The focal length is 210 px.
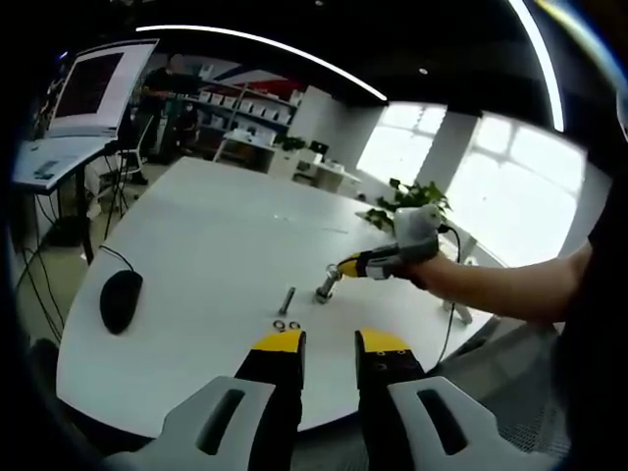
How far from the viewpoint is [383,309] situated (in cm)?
45.5

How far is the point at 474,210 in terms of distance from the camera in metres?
2.193

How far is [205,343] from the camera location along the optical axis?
0.708 ft

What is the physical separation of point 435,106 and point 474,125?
1.022 meters

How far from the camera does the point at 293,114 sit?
4988 millimetres

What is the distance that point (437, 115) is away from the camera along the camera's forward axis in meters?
2.790

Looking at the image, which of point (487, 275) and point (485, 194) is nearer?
point (487, 275)

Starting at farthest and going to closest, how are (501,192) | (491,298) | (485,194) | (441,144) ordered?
1. (441,144)
2. (485,194)
3. (501,192)
4. (491,298)

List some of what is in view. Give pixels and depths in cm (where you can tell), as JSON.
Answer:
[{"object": "white table", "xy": [216, 246], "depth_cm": 40.4}, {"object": "upright threaded stud", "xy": [325, 288], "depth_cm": 39.1}, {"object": "potted plant", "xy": [407, 204]}]

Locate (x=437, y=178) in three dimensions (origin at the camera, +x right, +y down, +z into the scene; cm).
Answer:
(165.7, -92.3, 271.4)

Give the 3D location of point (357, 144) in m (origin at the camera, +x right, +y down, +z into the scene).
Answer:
(0.742, -2.289, 4.618)

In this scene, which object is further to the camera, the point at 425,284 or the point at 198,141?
the point at 198,141

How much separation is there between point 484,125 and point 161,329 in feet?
11.840

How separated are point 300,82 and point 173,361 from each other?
636.4cm

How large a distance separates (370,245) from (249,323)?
59.6 cm

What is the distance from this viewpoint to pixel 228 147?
14.181 ft

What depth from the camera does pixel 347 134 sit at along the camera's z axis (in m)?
5.035

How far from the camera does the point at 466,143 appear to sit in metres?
2.276
